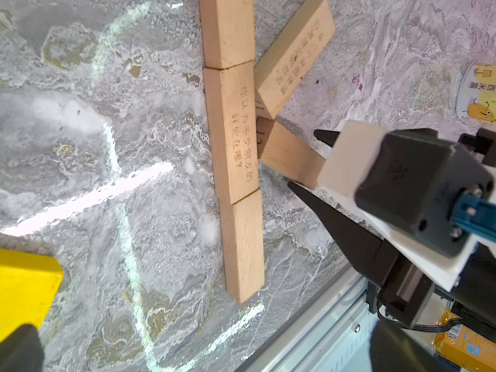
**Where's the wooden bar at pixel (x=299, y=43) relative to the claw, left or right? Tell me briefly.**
Confirmed: right.

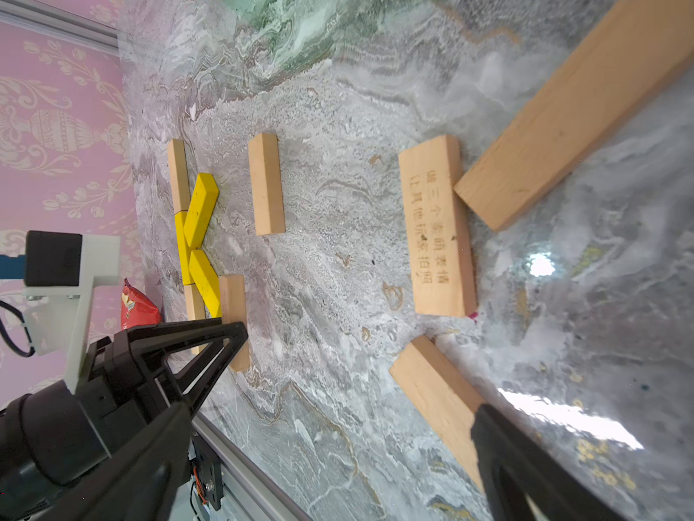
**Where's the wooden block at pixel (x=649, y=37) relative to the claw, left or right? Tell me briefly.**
Confirmed: right.

